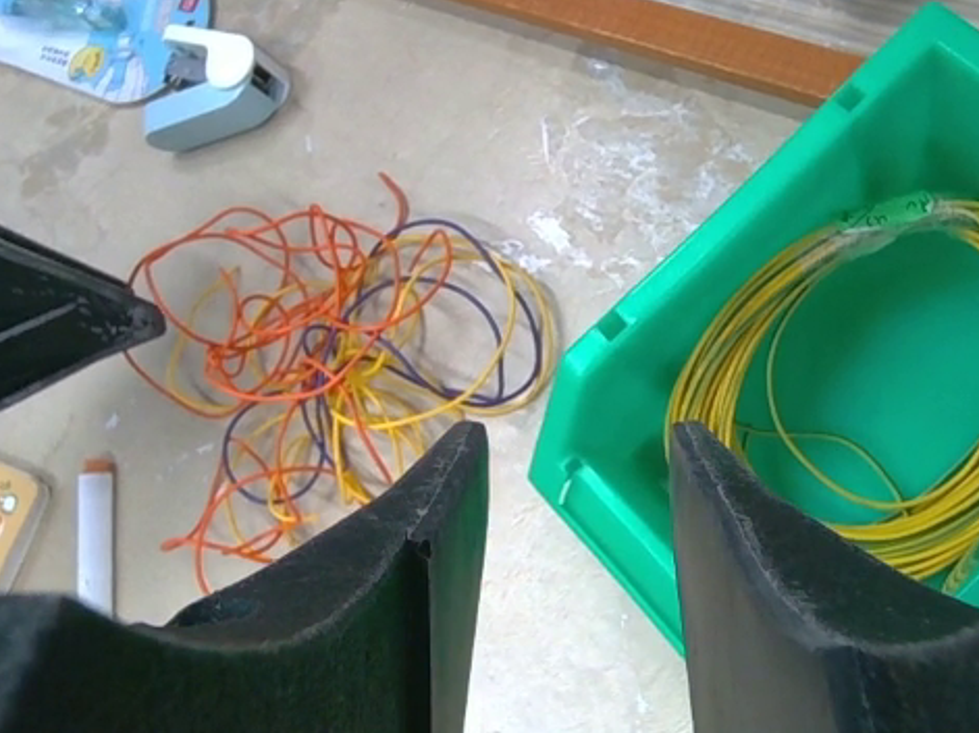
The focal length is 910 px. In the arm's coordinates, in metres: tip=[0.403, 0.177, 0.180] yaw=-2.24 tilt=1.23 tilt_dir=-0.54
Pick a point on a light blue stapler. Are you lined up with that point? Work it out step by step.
Light blue stapler: pixel (223, 96)
Going straight down, the gripper lands at: (744, 535)
Error right in the image ≈ -0.212 m
Error up in the image ≈ 0.192 m
Image right, in the arm's axes = (cos(yaw), sin(yaw)) = (cos(-2.24), sin(-2.24)) = (-0.620, -0.784)
Image up, in the arm's axes = (-sin(yaw), cos(yaw)) = (0.784, -0.620)
Move = error right * image right + error up * image up = -0.212 * (-0.620, -0.784) + 0.192 * (0.784, -0.620) = (0.282, 0.047) m
New position = tip + move = (0.403, 0.177) + (0.282, 0.047) = (0.685, 0.224) m
Distance to move = sqrt(0.282^2 + 0.047^2) = 0.286 m
Lined up (within 0.02 m)? 0.286 >= 0.02, so no
